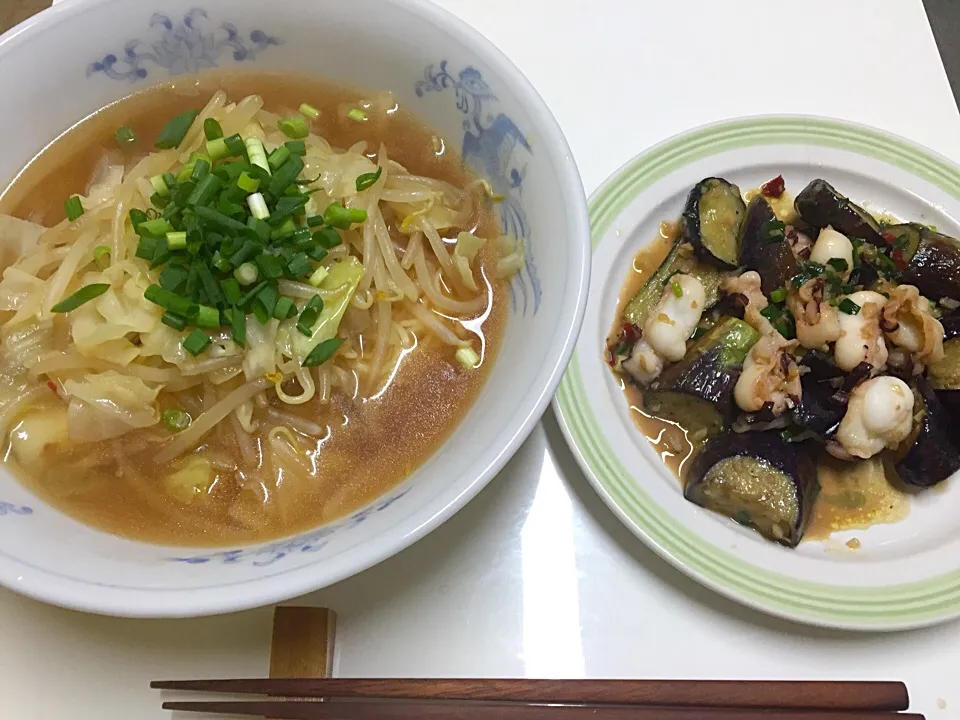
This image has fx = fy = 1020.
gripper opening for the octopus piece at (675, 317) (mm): 17
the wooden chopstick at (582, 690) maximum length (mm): 224
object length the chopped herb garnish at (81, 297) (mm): 18
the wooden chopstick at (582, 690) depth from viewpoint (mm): 305
